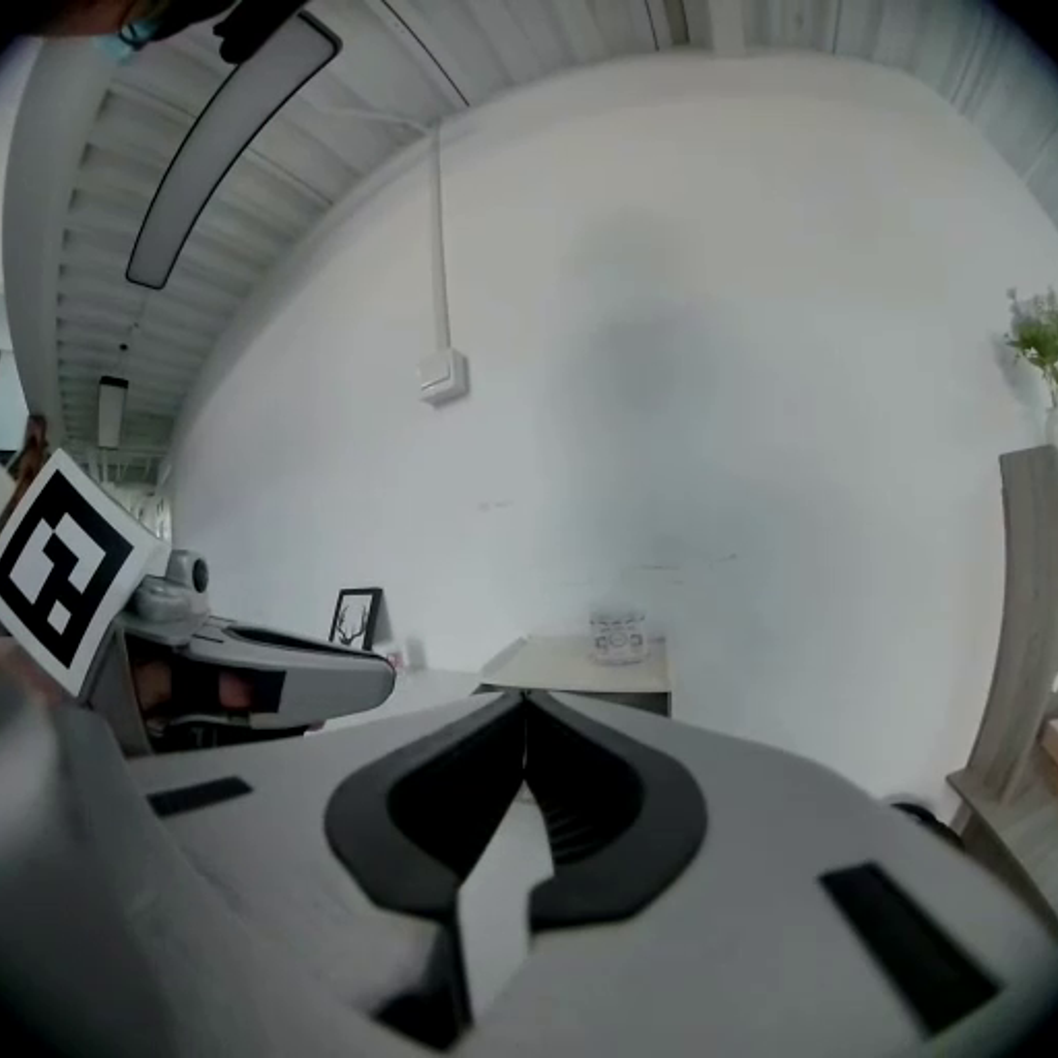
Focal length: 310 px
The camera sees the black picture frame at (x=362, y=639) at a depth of 24.1 inches.
